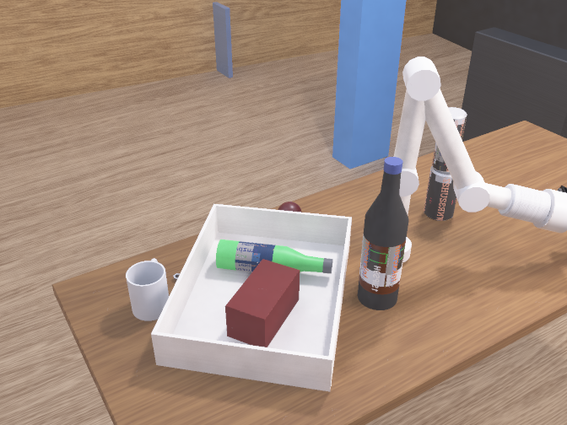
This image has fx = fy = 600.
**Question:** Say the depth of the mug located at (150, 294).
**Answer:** 1.08 meters

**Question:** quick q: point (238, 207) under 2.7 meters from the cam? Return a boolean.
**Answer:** true

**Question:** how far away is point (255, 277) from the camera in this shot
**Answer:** 1.11 meters

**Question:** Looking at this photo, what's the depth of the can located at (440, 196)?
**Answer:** 1.35 meters

